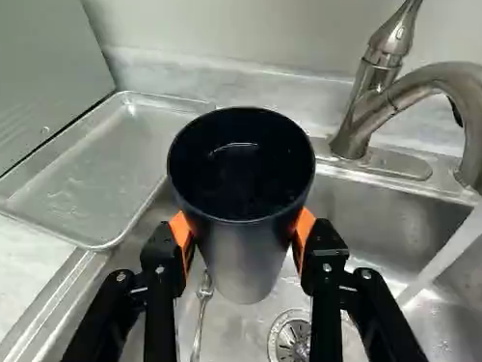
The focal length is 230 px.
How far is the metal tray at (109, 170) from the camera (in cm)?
36.8
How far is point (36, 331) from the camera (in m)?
0.222
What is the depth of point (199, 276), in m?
0.447
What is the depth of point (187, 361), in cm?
36.6
